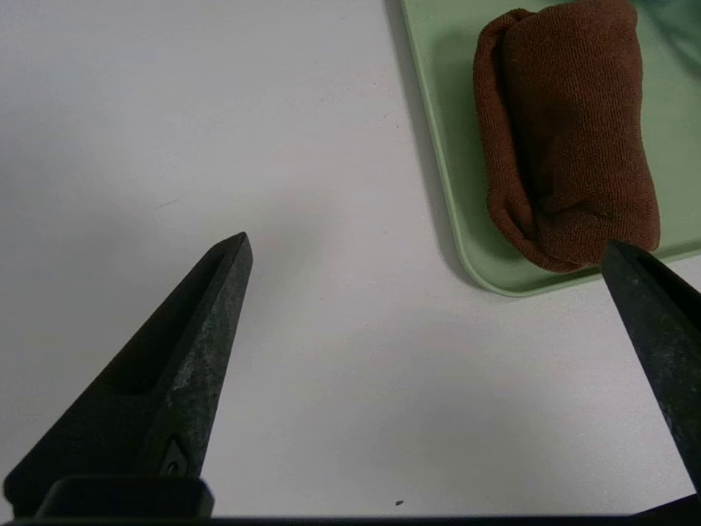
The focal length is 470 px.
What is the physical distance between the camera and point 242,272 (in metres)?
0.120

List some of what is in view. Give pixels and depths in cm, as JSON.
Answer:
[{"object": "towel", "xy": [564, 146], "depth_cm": 21.0}]

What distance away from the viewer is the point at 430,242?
26.4cm

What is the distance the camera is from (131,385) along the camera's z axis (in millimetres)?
79

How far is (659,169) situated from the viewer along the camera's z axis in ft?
0.895

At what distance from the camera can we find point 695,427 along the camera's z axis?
0.081 meters

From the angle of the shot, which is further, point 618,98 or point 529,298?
point 529,298

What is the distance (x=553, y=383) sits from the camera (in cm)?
26.4

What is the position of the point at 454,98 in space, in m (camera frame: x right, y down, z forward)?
(0.061, -0.095, 0.268)

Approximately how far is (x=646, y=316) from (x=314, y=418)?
0.636ft

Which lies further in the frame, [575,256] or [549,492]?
[549,492]

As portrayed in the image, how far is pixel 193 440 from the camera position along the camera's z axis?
0.087 m

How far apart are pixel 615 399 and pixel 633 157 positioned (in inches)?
5.86

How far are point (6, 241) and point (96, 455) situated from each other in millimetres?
235

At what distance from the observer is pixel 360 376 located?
0.259m

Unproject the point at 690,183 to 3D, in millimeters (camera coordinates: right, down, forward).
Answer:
(210, -50, 273)

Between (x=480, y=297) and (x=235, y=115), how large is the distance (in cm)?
16.9

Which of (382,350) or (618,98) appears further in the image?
(382,350)
